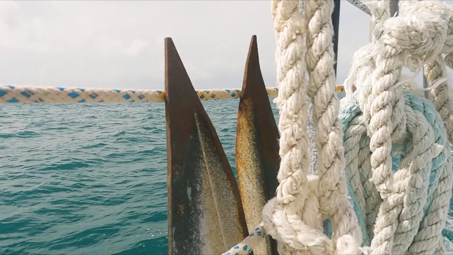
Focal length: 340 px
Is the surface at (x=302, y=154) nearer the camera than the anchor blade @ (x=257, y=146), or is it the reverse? The surface at (x=302, y=154)
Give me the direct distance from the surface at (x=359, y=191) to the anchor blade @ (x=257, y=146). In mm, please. 153 mm
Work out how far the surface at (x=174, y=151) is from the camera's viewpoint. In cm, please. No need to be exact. 40 cm
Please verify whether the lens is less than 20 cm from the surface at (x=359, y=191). No
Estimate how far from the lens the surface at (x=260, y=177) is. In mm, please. 488 mm
